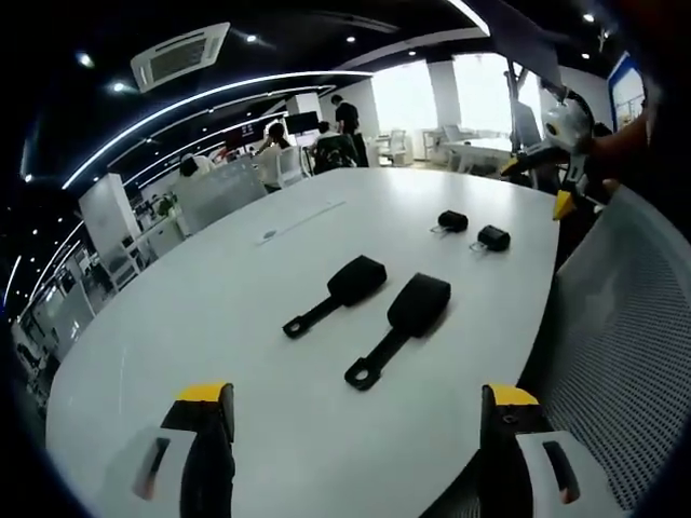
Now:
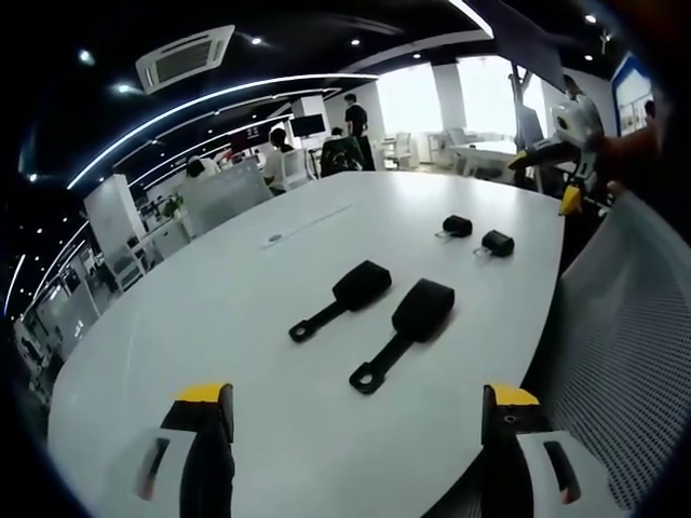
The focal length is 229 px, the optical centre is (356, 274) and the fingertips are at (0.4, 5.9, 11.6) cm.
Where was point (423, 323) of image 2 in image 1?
[419, 318]
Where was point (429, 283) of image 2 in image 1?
[424, 277]
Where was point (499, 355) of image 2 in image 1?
[495, 350]
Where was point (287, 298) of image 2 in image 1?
[281, 294]
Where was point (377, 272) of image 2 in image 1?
[372, 267]
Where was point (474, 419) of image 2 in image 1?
[473, 418]
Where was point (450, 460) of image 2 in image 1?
[450, 458]
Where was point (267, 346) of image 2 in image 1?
[261, 344]
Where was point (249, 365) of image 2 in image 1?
[245, 362]
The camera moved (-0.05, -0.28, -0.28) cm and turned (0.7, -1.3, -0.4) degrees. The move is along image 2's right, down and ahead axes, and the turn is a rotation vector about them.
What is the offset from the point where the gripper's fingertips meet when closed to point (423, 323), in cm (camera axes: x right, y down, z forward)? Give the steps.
Match in image 1: (419, 318)
Lens distortion: small
With the camera's turn undone = (419, 318) rotated by (-0.7, 1.3, 0.4) degrees = (424, 322)
Shift in x = 424 - 423 = 1 px, too small to triangulate
Depth ~ 23.5 cm
Right of the camera ~ 7.2 cm
Down from the camera ~ 5.2 cm
From the fingertips = (right, down, depth) - fingertips = (7.2, 5.2, 23.5) - (0.4, 5.9, 11.6) = (6.8, -0.7, 11.9) cm
Would the fingertips close on that exact spot? no
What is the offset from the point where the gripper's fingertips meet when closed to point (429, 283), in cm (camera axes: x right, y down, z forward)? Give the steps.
Match in image 1: (424, 277)
Lens distortion: small
With the camera's turn undone = (424, 277) rotated by (-0.7, 1.3, 0.4) degrees = (430, 280)
Shift in y = 280 - 283 = -3 px, too small to triangulate
Depth ~ 27.0 cm
Right of the camera ~ 8.9 cm
Down from the camera ~ 1.0 cm
From the fingertips = (right, down, depth) - fingertips = (8.9, 1.0, 27.0) - (0.4, 5.9, 11.6) = (8.5, -4.9, 15.4) cm
Would the fingertips close on that exact spot? no
